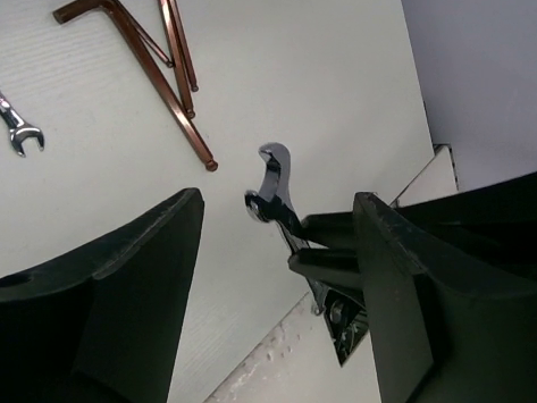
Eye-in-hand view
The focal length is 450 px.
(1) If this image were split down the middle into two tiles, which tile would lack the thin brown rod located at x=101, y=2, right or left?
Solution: Right.
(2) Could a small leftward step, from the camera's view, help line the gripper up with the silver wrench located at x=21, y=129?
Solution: Yes.
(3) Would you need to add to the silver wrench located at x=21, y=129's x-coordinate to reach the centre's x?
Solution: Yes.
